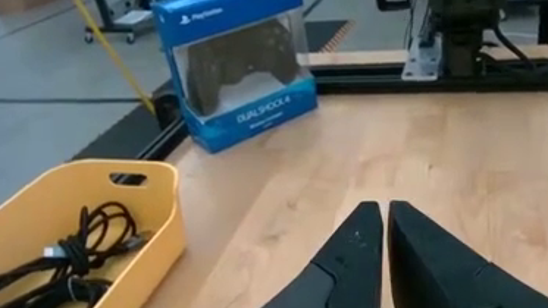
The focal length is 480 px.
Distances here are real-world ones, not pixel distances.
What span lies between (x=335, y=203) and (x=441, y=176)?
115 mm

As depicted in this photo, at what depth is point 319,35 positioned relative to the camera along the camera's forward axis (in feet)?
11.357

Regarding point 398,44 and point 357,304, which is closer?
point 357,304

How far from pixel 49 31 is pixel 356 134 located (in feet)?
17.156

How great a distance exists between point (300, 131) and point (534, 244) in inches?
12.89

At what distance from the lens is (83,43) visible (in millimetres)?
4493

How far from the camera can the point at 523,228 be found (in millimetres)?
391

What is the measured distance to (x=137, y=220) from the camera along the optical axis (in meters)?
0.488

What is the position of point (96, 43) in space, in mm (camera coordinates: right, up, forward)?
(-1547, 980, 4416)

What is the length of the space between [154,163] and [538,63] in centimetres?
52.2

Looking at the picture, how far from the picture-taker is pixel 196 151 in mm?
631

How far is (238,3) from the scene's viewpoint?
56.0 centimetres

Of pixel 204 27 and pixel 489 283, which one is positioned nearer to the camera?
pixel 489 283

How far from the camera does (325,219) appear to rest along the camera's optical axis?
0.461 meters

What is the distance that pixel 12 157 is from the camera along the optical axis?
8.864 feet

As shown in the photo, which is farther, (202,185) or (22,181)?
(22,181)

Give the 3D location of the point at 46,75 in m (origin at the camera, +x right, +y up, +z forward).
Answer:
(-1.710, 0.599, 3.853)

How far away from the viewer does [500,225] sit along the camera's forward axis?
401mm

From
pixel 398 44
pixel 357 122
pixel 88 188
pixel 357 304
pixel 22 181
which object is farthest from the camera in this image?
pixel 398 44

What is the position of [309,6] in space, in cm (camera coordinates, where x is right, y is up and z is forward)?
(31.7, 130.1, 417.5)

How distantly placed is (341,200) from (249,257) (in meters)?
0.111

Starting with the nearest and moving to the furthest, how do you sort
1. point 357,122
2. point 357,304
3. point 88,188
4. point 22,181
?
point 357,304
point 88,188
point 357,122
point 22,181

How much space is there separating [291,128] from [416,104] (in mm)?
172
